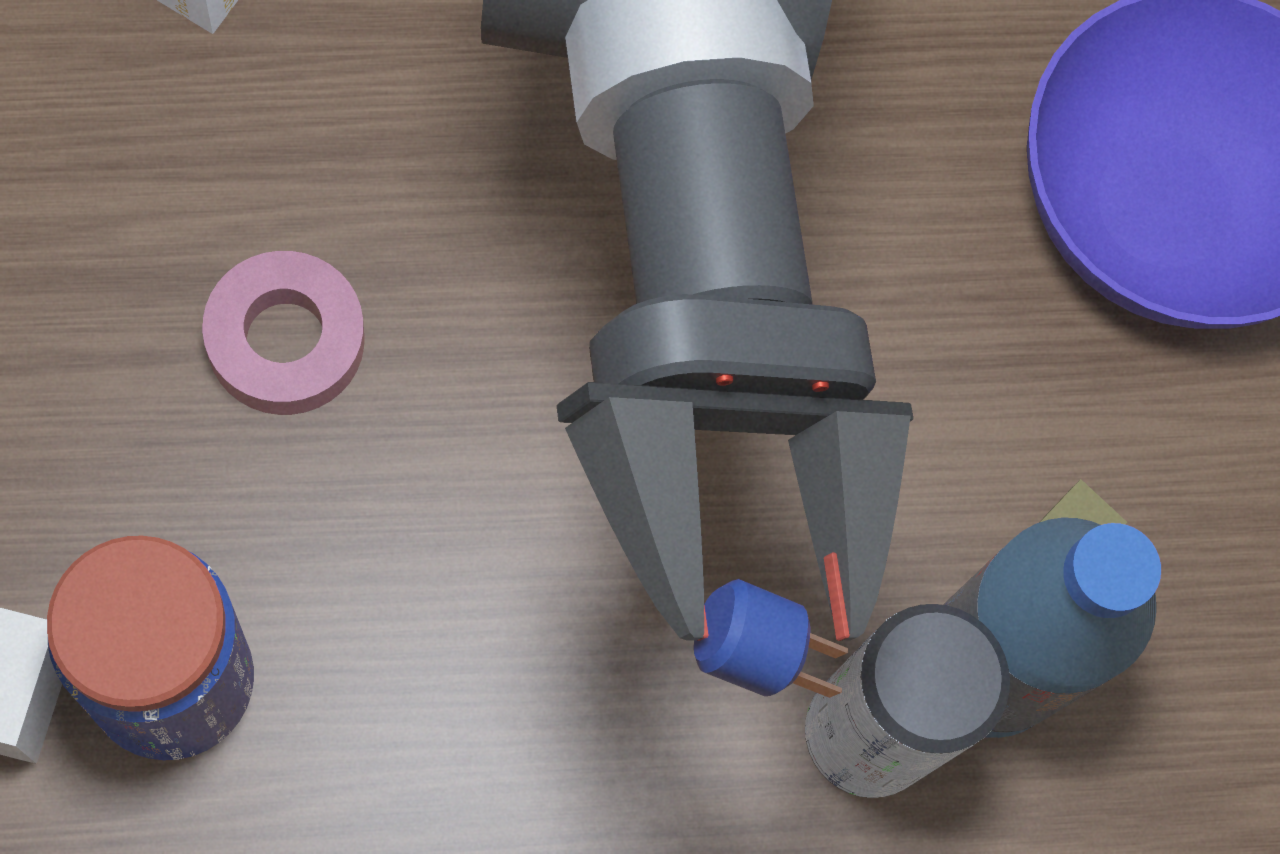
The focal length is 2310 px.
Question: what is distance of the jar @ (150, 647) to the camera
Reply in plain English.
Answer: I'd estimate 79.7 cm.

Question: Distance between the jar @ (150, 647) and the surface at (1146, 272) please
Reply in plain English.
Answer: I'd say 45.9 cm.

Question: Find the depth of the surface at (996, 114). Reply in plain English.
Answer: 101.6 cm from the camera.

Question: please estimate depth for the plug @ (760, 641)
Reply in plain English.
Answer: Depth: 65.4 cm.

